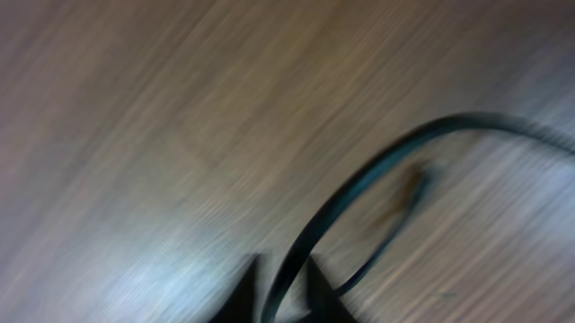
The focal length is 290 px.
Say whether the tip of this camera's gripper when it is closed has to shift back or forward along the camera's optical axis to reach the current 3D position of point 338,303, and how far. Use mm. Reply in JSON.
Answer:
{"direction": "back", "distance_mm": 32}

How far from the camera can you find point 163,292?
26.4cm

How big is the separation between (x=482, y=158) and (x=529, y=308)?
0.377 feet

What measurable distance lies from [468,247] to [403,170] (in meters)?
0.074

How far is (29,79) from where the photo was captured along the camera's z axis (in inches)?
11.49

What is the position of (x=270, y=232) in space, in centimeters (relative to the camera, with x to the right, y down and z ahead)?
(-1.2, 6.1, 24.6)

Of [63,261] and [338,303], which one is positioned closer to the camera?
[338,303]

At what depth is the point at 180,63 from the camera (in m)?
0.262

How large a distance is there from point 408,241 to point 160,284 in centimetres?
22.0

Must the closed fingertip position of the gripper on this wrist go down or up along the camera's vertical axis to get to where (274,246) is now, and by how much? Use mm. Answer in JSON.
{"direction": "down", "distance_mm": 37}

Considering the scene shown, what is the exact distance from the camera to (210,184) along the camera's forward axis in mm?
256

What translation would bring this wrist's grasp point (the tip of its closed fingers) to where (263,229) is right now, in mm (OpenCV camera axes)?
(-18, 23, 153)

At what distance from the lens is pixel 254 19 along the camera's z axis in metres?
0.249

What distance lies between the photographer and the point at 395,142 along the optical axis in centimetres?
22.8

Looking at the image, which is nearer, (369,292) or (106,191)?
(369,292)

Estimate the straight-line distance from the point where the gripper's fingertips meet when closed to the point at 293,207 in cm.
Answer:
14.8

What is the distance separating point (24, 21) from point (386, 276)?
0.420 meters

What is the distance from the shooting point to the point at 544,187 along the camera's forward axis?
8.25 inches

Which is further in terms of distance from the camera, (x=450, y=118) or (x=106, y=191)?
(x=106, y=191)

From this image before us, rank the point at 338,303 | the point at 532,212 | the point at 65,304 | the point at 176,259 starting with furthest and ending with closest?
the point at 65,304, the point at 176,259, the point at 532,212, the point at 338,303

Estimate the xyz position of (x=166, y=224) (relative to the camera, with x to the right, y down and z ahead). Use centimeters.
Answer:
(-10.7, 5.8, 26.4)

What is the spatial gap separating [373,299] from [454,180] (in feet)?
0.369

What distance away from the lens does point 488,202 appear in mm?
216

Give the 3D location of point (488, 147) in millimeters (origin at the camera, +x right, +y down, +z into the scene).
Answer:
(152, -10, 216)

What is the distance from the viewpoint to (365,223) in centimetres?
23.2

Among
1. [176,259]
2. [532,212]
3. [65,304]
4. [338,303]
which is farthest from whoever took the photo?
[65,304]

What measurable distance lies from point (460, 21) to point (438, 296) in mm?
211
